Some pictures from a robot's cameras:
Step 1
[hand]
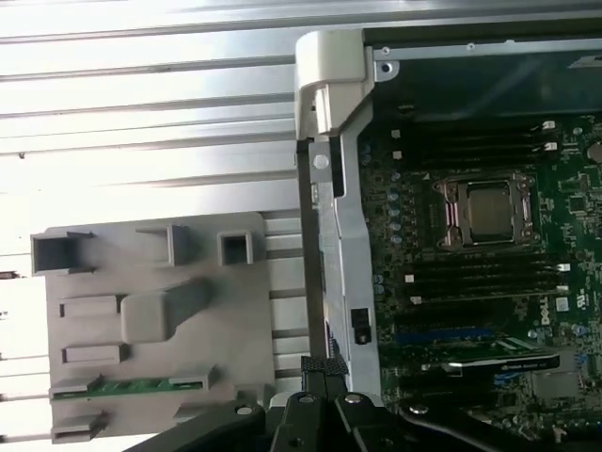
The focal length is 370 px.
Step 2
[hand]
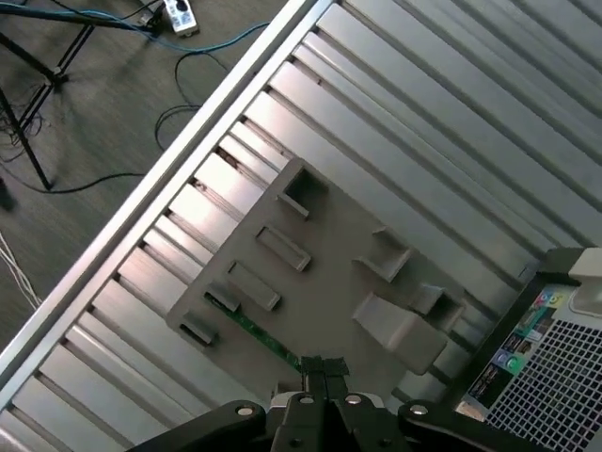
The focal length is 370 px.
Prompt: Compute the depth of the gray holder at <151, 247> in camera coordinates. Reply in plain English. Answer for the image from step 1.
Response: Maybe 364 millimeters.

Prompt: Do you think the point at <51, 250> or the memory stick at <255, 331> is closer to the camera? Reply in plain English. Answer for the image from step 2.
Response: The memory stick at <255, 331> is closer to the camera.

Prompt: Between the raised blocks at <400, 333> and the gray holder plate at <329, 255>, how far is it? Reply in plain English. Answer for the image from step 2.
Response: Just about 145 millimeters.

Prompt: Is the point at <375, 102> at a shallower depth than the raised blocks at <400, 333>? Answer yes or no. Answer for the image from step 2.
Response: No.

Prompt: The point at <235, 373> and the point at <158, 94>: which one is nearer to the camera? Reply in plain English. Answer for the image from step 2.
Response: That would be the point at <235, 373>.

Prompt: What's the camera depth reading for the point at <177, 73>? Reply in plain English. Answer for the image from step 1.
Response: About 378 millimeters.

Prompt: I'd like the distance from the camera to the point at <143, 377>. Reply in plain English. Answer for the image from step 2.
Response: Roughly 360 millimeters from the viewpoint.

